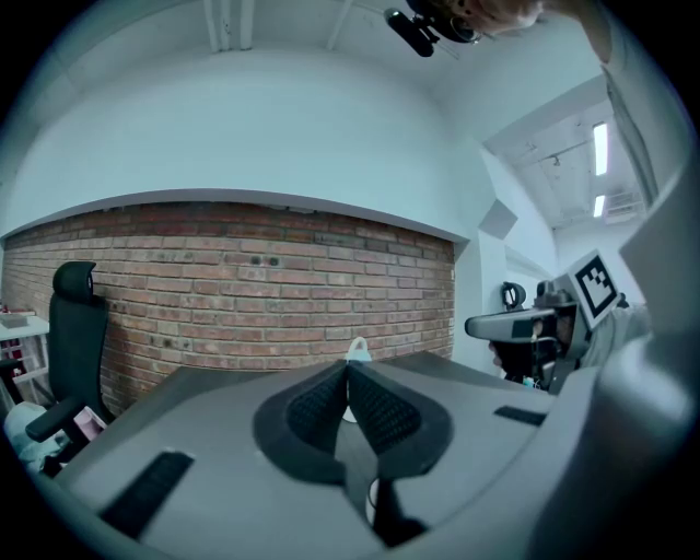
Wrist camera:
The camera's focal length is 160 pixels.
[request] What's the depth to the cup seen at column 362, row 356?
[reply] 0.387 metres
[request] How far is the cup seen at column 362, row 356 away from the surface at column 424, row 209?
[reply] 0.738 metres
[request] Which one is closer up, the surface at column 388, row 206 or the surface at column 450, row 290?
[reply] The surface at column 388, row 206
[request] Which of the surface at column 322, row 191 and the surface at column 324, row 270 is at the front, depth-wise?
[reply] The surface at column 322, row 191
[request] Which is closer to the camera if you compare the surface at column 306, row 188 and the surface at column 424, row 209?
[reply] The surface at column 306, row 188
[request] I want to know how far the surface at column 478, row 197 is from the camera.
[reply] 0.805 metres
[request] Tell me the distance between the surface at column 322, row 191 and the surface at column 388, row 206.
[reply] 0.290 metres
